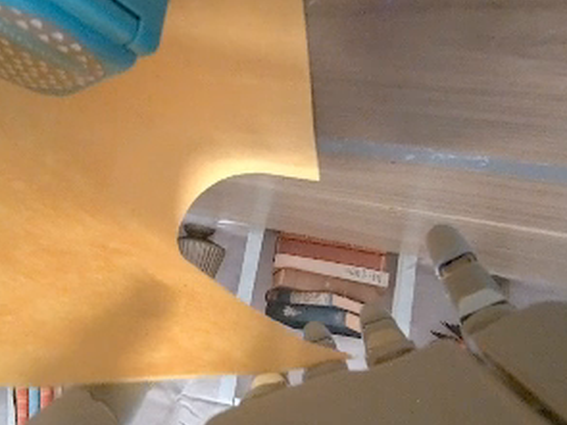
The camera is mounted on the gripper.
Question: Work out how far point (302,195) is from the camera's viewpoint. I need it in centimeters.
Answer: 33.9 cm

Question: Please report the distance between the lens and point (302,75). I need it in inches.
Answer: 6.9 in

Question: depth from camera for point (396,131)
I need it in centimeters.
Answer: 20.9 cm

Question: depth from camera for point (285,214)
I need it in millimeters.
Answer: 407 mm

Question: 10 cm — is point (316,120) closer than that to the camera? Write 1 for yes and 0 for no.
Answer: 0

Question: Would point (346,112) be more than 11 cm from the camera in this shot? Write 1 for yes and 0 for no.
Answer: 1

